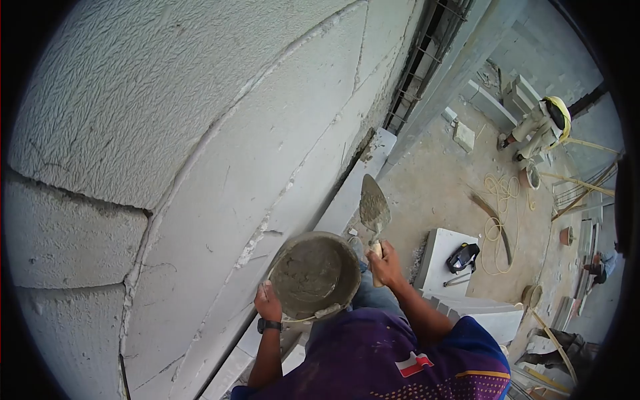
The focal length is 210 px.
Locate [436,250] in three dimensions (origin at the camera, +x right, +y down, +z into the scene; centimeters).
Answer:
(74.3, 30.1, 114.0)

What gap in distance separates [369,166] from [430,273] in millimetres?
845

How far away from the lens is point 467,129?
4.568ft

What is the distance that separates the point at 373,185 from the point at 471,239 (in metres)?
1.11

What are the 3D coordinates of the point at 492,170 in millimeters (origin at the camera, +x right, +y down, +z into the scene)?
(1623, -320, 1408)

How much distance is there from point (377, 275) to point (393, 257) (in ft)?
0.20

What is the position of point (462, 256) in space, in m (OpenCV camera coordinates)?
(0.949, 0.350, 1.088)

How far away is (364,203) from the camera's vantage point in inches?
22.70

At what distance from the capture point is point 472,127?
1478 millimetres

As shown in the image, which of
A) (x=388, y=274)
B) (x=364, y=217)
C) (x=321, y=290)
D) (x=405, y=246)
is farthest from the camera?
(x=405, y=246)

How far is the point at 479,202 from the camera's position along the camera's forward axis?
1.37 m

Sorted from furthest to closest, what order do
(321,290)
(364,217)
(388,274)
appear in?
(321,290)
(364,217)
(388,274)

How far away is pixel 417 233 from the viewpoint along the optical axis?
135.7 centimetres

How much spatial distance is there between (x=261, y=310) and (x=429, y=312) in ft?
1.40

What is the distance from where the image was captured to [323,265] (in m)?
0.70

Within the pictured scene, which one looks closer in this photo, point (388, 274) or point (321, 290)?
point (388, 274)

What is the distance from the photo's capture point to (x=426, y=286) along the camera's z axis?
1.10 metres

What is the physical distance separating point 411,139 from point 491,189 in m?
1.52

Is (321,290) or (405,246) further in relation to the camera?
(405,246)

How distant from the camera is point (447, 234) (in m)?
1.15

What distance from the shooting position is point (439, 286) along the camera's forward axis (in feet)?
3.59

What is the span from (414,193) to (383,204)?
1016 millimetres
